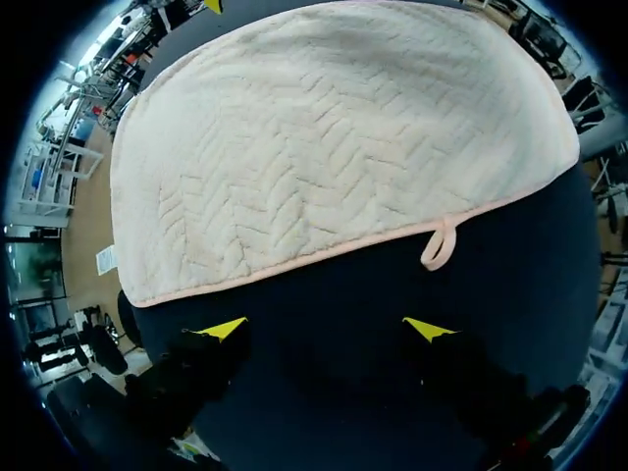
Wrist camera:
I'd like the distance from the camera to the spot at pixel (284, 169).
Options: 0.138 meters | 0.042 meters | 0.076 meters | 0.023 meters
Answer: 0.138 meters
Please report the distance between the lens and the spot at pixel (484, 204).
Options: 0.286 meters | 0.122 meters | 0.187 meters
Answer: 0.122 meters
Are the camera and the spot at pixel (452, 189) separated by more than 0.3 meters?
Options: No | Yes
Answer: No
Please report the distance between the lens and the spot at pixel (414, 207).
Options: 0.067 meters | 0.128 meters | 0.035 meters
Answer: 0.128 meters
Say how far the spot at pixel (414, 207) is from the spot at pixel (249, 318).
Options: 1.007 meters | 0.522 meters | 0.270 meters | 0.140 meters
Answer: 0.140 meters
